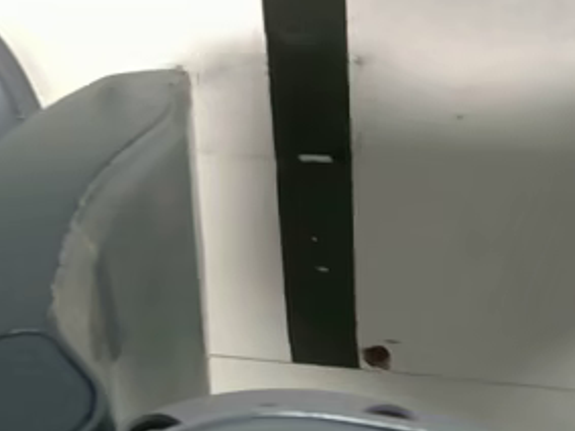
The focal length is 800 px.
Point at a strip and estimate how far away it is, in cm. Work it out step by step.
Position in the image: (303, 90)
Edge pixels: (270, 98), (347, 94)
Size in the image = √((347 − 270)² + (98 − 94)²) = 77 px
True size ≈ 1.9 cm
Distance from the camera = focal length × true size ÷ size in the image = 800 × 1.9 ÷ 77 = 19.7 cm
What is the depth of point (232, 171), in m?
0.214
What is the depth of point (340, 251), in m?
0.216
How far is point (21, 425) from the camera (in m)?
0.066
